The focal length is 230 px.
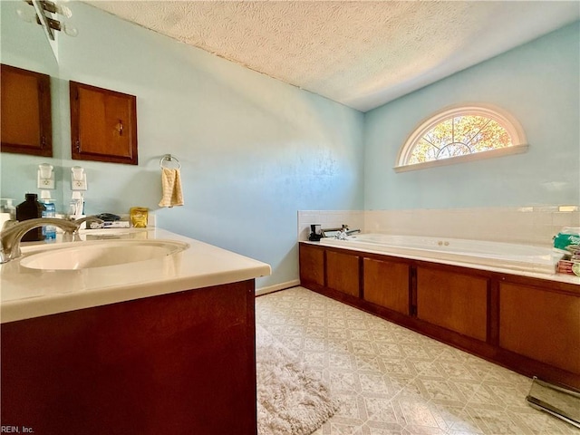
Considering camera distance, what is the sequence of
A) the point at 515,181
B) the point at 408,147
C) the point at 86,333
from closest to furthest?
the point at 86,333
the point at 515,181
the point at 408,147

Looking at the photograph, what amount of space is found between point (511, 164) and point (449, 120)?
0.88 metres

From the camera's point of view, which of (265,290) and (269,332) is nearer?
(269,332)

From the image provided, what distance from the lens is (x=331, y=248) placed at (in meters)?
2.72

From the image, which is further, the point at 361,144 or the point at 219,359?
the point at 361,144

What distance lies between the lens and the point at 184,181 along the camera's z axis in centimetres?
224

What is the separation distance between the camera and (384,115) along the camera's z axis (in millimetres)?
3500

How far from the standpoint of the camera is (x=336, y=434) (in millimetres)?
1048

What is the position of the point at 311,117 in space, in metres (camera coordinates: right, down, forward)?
(0.29, -1.37, 3.16)

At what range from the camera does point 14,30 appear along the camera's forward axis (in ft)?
3.52

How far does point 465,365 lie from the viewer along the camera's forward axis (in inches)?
59.2

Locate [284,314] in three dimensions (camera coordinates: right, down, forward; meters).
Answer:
(-0.06, 0.95, 2.25)

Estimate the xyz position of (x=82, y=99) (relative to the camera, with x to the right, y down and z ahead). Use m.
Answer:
(-1.57, -0.90, 1.75)

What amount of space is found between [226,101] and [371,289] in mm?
2468

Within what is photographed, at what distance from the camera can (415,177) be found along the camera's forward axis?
315cm

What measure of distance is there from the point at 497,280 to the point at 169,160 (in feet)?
9.04

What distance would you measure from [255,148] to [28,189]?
1.88m

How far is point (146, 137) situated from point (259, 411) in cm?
220

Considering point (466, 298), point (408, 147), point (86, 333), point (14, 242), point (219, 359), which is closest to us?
point (86, 333)

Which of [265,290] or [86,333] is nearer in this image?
[86,333]

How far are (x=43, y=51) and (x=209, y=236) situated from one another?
5.53ft

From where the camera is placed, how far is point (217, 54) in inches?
94.3

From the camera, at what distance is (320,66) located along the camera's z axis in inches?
103
